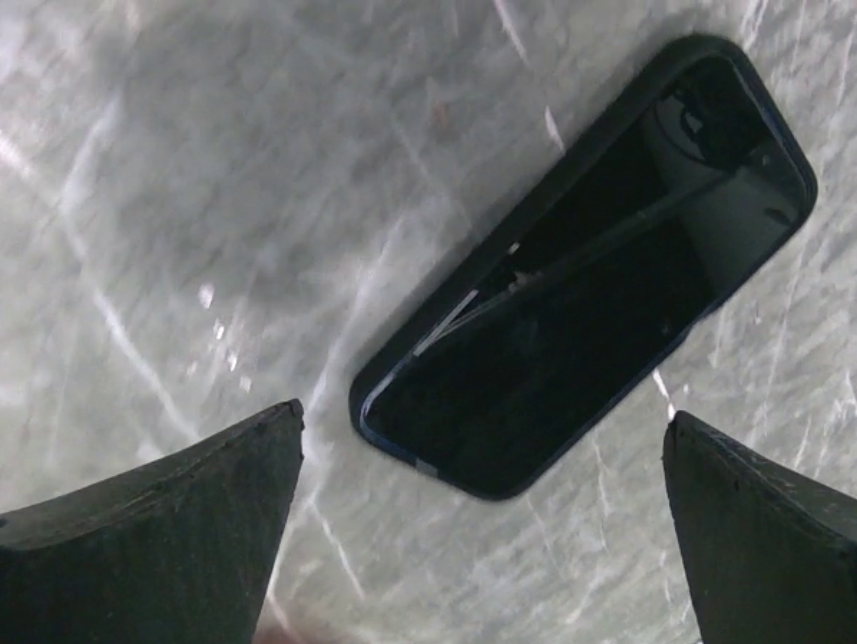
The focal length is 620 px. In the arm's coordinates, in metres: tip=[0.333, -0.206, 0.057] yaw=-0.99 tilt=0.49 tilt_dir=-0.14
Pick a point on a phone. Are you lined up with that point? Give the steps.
Phone: pixel (675, 197)
Spot straight below the gripper: (443, 343)
Gap right in the picture ≈ 0.071 m
Gap up in the picture ≈ 0.039 m
Picture right, in the arm's axes = (cos(yaw), sin(yaw)) = (cos(-0.99), sin(-0.99)) = (0.549, -0.836)
Picture up, in the arm's axes = (-sin(yaw), cos(yaw)) = (0.836, 0.549)
Move = gap right · picture right + gap up · picture up = 0.071 · (0.549, -0.836) + 0.039 · (0.836, 0.549) = (0.072, -0.038) m
Goal = tip + move = (0.333, -0.206) + (0.072, -0.038) = (0.405, -0.244) m
Length of the move = √(0.072² + (-0.038)²) = 0.081 m
Lined up (within 0.02 m)? 0.081 ≥ 0.02, so no
